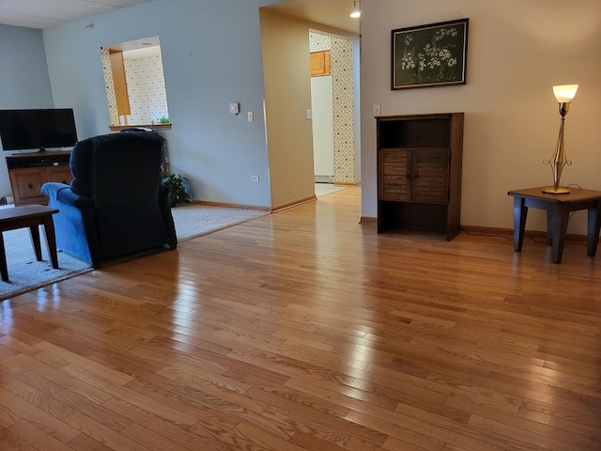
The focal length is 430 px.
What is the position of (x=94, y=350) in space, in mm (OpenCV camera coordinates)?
(-1024, 623, 2158)

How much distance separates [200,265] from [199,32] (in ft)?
10.8

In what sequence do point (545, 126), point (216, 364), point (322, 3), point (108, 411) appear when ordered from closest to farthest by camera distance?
point (108, 411) < point (216, 364) < point (545, 126) < point (322, 3)

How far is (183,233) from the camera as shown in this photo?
4.42 meters

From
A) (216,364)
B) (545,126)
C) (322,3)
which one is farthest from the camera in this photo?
(322,3)

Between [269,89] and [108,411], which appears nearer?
[108,411]

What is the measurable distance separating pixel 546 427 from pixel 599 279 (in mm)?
1696

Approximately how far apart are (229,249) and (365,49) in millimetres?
2291

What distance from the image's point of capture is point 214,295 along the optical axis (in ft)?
9.20

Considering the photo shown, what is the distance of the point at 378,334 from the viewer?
219cm

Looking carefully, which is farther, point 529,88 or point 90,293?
point 529,88

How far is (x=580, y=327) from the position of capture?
85.4 inches

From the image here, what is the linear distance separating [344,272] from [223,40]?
11.3 feet

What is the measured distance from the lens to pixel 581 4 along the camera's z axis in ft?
10.6

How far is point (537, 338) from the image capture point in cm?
208

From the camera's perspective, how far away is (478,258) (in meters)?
3.28

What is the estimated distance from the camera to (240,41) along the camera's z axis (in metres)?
5.02

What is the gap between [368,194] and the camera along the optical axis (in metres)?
4.45

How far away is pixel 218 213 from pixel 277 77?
1785mm

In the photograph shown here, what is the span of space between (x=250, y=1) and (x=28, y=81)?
166 inches

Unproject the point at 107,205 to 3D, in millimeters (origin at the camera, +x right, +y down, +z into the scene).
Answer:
(-1520, -159, 3422)

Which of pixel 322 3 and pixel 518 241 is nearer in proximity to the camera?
pixel 518 241

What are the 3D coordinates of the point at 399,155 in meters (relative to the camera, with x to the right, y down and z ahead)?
(0.88, -0.62, 3.86)
